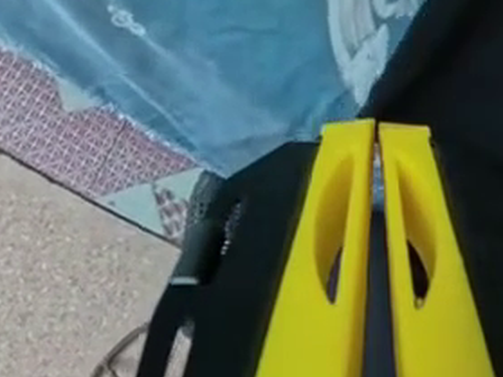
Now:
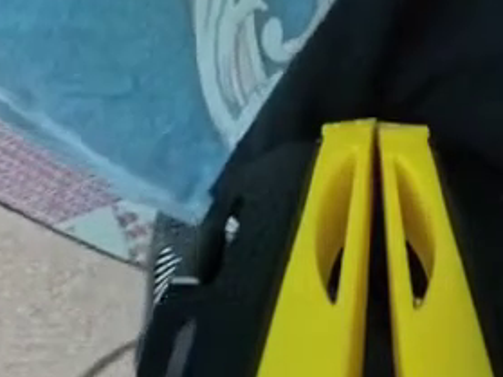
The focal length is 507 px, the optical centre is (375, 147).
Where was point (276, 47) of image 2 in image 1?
[382, 7]
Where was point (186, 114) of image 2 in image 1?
[315, 52]
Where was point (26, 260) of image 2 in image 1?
[65, 232]
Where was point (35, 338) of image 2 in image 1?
[68, 309]
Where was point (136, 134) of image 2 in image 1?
[273, 64]
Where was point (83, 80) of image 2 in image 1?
[240, 15]
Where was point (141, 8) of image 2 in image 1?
out of view
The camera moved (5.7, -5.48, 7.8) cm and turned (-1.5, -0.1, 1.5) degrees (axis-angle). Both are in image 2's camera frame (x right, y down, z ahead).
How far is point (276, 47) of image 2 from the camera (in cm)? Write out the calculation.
Same point in image 1: (382, 7)
Lens distortion: small
Corrected for the turn = (382, 7) rotated by (1.5, 0.1, -1.5) degrees = (379, -8)
Shift in x = 379 − 276 = 103 px
Pixels from centre = 379 − 375 = 4 px
Depth = (focal length × move right − pixels from centre × move ahead) ÷ shift = (507 × 5.7 − 4 × 7.8) ÷ 103 = (2889.9 − 31.2) ÷ 103 = 2858.7 ÷ 103 = 27.8 cm
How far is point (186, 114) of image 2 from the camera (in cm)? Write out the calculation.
Same point in image 1: (315, 52)
Lens distortion: too large to triangulate
Estimated depth ≈ 25.4 cm
